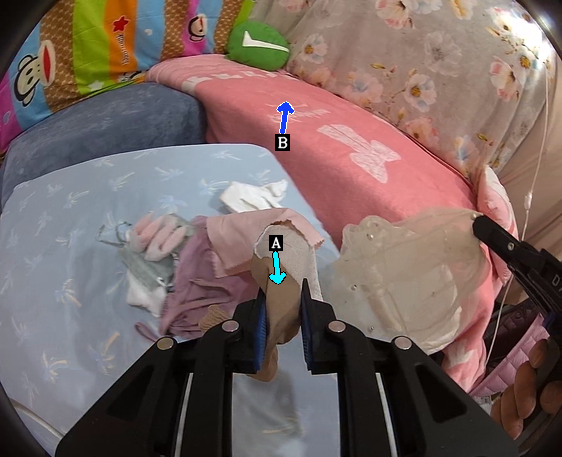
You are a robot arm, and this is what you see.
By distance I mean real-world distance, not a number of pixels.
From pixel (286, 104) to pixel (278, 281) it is 0.616m.
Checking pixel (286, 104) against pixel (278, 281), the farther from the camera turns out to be pixel (286, 104).
